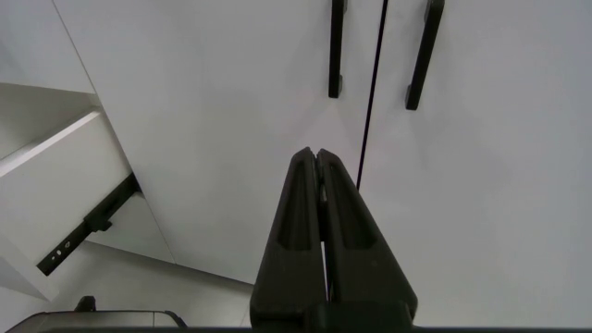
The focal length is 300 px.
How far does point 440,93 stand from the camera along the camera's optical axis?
0.28 m

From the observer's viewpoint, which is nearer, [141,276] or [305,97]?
[305,97]

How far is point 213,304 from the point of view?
2.398 feet

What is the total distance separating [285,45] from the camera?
0.30m

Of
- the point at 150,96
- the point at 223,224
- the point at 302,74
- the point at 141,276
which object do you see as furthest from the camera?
the point at 141,276

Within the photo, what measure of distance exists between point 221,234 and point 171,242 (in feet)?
0.52

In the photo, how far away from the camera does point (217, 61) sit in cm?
33.8

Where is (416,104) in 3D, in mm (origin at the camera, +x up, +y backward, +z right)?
(58, -270, 108)

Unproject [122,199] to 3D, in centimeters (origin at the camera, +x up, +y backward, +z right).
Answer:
(-5.5, -53.8, -31.1)

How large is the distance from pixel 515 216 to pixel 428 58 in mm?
222

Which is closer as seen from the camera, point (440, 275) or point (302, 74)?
point (302, 74)

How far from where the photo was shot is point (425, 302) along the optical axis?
491 mm

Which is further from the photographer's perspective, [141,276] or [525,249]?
[141,276]

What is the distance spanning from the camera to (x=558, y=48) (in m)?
0.23

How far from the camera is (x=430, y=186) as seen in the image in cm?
34.8

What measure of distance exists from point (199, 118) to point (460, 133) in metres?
0.31

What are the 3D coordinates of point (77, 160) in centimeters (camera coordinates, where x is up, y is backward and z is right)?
(1.2, -44.8, -32.7)

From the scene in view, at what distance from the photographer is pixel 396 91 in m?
0.29

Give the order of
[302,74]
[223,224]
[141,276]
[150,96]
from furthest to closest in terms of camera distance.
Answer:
[141,276], [223,224], [150,96], [302,74]

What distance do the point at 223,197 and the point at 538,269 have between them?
0.44m

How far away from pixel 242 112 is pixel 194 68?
0.07 meters

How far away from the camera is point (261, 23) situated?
0.30 m

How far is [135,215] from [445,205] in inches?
22.65
